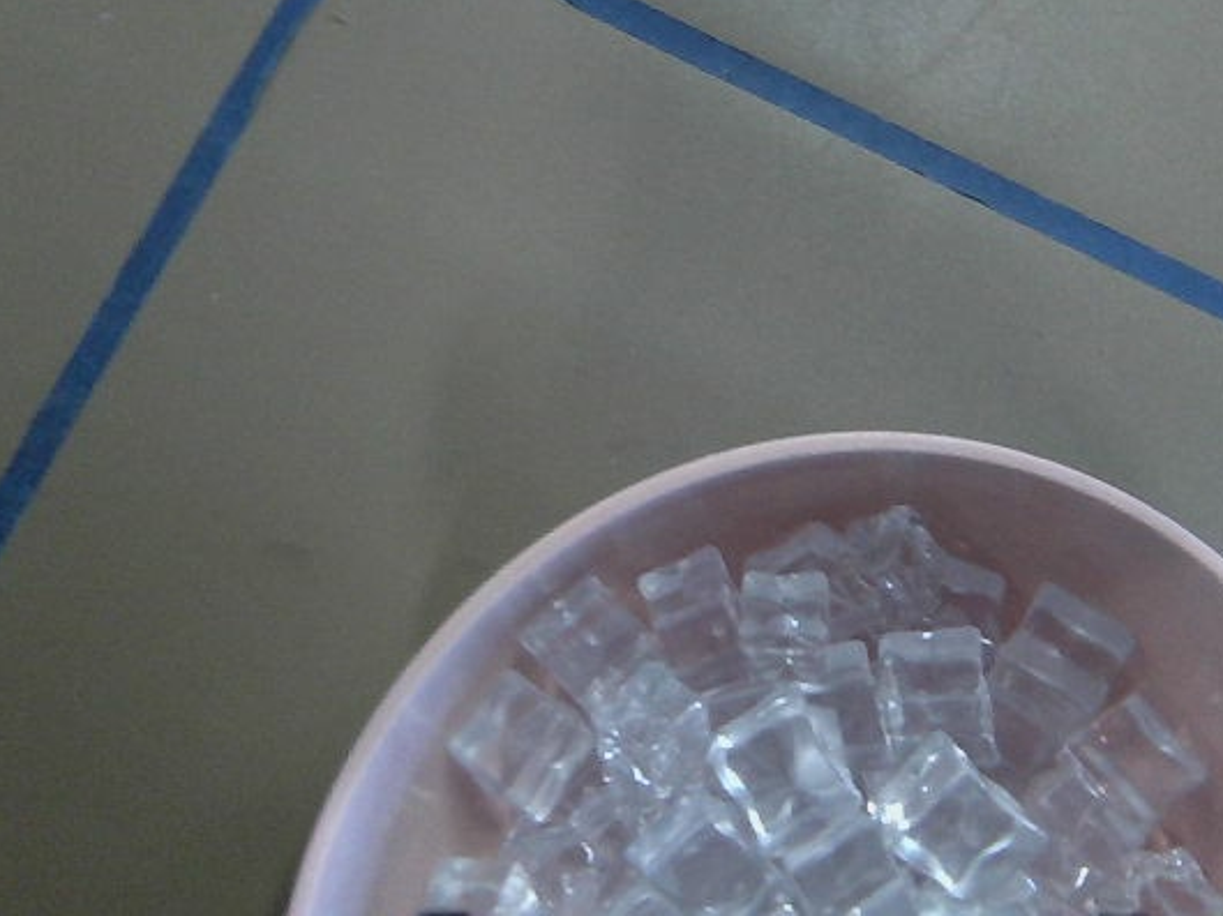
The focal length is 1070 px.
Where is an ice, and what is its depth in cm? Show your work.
Position in the image: (522, 744)
Edges: (474, 710), (570, 778)
Apparent span = √((570 - 474)² + (778 - 710)²) = 118 px
Real span ≈ 2.6 cm
Depth = focal length × real span / apparent span = 1070 × 2.6 / 118 = 23.6 cm
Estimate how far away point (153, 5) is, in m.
0.293
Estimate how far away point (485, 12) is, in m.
0.299
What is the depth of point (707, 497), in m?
0.206
